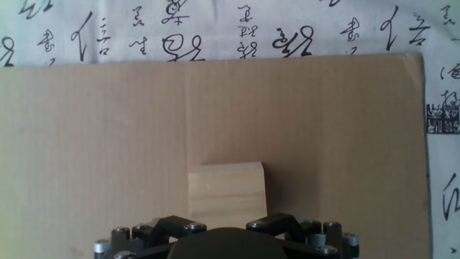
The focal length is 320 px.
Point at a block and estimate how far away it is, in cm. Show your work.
Position in the image: (226, 185)
Opposite edges: (190, 198), (264, 194)
Size in the image = √((264 - 190)² + (198 - 194)²) = 74 px
Actual size ≈ 5.8 cm
Depth = focal length × actual size / size in the image = 320 × 5.8 / 74 = 25.1 cm
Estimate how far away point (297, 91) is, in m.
0.312
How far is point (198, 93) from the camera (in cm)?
31.8
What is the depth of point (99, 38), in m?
0.329
